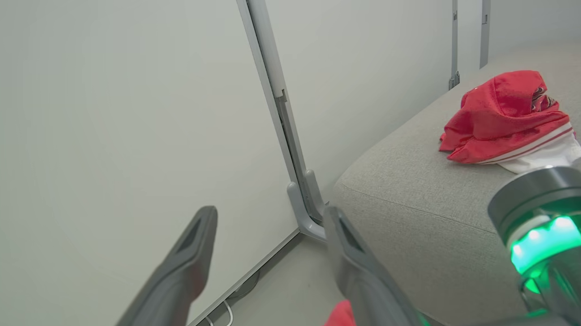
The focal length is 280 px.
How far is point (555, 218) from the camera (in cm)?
10.6
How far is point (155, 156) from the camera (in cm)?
57.7
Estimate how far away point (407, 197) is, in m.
0.478
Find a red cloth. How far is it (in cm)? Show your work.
Location: (508, 119)
Edge pixels: (480, 86), (516, 157)
Size in pixels = sqrt((516 - 480)^2 + (157 - 86)^2) = 80 px
Physical size ≈ 12.1 cm
Distance from the camera = focal length * physical size / size in pixels = 280 * 12.1 / 80 = 42.4 cm
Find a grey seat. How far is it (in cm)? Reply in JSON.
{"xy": [413, 196], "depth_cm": 47.2}
